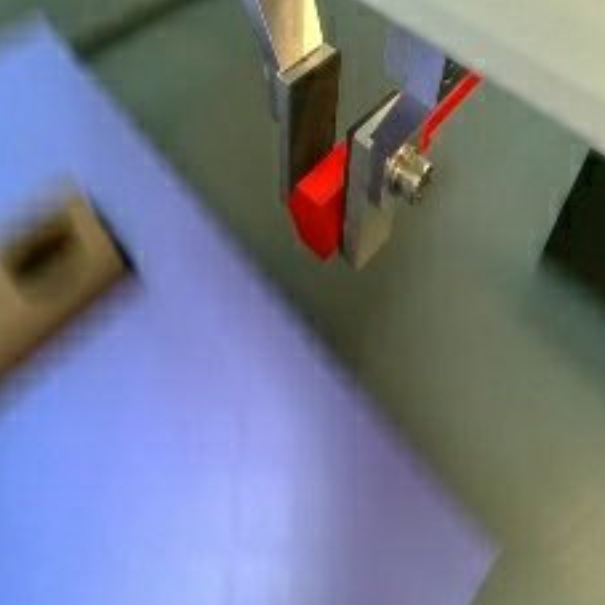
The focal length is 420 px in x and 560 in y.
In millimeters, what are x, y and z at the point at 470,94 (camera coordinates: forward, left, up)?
(240, -98, 91)

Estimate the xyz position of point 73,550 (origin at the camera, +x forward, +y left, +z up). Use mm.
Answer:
(87, 48, -39)

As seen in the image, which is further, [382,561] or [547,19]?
[382,561]

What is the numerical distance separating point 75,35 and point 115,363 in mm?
235

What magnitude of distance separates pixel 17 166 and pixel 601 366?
0.222 meters

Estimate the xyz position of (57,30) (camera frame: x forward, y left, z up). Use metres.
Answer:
(0.262, 0.156, 0.129)

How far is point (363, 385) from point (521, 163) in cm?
12.9

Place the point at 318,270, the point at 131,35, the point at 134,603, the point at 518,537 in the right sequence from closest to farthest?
1. the point at 134,603
2. the point at 518,537
3. the point at 318,270
4. the point at 131,35

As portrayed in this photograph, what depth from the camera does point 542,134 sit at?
222 mm

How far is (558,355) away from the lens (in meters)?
0.163

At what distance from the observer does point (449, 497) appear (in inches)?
5.54

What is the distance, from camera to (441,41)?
6.8 cm

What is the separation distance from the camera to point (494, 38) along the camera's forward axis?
0.202ft

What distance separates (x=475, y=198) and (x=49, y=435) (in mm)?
189

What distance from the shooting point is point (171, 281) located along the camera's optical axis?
0.386 ft

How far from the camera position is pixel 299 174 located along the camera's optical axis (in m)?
0.148

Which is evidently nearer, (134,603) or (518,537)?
(134,603)

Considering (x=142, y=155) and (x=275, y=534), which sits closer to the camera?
(x=275, y=534)

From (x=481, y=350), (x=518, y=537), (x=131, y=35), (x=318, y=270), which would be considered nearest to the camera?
(x=518, y=537)

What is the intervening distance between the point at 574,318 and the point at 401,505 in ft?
0.412

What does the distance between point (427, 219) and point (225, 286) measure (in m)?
0.118

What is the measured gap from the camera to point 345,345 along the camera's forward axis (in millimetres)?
169

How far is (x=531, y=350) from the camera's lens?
0.539 feet
